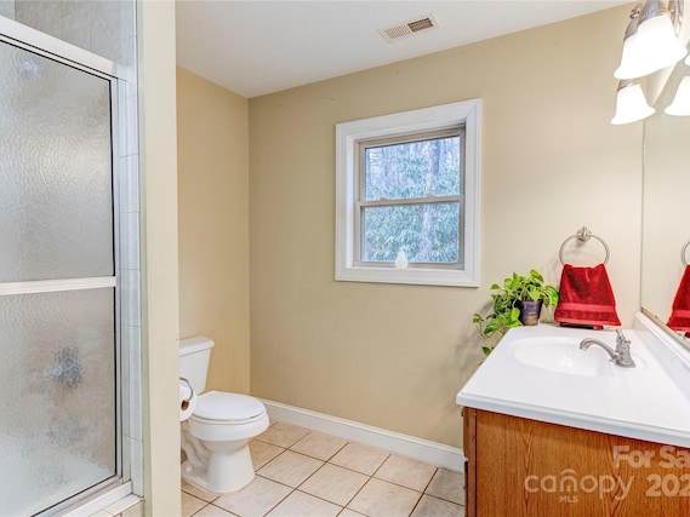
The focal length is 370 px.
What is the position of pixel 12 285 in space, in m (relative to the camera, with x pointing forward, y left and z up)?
(1.01, 0.88, -0.07)

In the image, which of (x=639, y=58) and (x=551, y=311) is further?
(x=551, y=311)

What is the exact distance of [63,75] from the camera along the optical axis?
1.07m

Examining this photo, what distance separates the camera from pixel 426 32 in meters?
1.93

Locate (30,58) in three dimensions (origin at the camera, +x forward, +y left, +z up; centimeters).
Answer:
(103, 85, 54)

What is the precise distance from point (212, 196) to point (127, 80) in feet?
4.59

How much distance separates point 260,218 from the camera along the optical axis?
2769 millimetres

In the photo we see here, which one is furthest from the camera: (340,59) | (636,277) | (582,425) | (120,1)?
(340,59)

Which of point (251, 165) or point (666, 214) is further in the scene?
point (251, 165)

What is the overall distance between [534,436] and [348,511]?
1.22 metres

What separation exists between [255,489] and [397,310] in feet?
4.03

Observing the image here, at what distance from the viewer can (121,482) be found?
115cm

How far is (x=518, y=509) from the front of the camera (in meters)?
0.95

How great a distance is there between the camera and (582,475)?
0.88m

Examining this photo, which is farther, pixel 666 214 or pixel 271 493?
pixel 271 493

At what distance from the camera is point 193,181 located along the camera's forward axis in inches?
93.5

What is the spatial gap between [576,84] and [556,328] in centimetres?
118

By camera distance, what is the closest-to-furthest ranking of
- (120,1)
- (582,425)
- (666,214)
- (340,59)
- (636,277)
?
(582,425) < (120,1) < (666,214) < (636,277) < (340,59)

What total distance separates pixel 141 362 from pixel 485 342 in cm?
164

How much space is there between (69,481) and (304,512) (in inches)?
42.4

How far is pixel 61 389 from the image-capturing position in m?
1.09

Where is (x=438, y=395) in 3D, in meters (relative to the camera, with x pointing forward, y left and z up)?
(2.16, -0.54, -0.79)

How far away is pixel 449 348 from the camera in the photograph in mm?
2124
